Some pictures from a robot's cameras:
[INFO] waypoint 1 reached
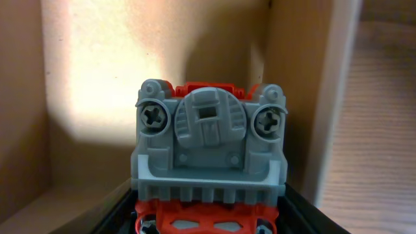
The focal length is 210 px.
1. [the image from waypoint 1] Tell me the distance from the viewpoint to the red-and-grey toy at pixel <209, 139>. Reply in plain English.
It's roughly 68 millimetres from the lens.
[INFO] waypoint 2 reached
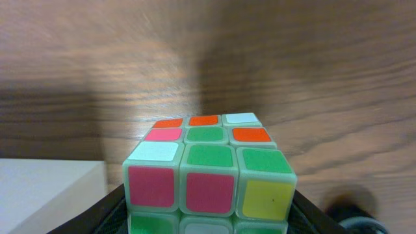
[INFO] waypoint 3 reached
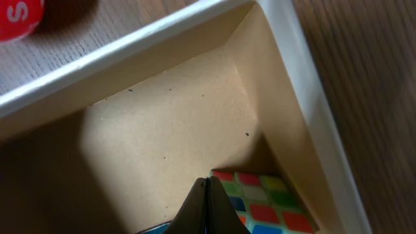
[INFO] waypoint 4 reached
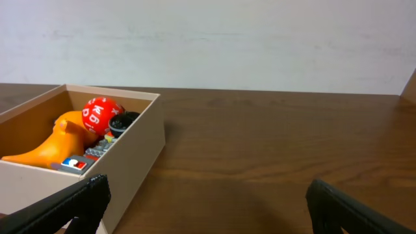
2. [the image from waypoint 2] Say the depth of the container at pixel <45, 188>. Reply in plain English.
I'd say 147 millimetres.
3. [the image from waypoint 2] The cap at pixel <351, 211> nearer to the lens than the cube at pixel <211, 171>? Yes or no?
no
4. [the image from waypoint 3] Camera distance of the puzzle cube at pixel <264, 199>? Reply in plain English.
The depth is 133 millimetres.
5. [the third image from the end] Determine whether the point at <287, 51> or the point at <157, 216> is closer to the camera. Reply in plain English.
I'd say the point at <157, 216>.
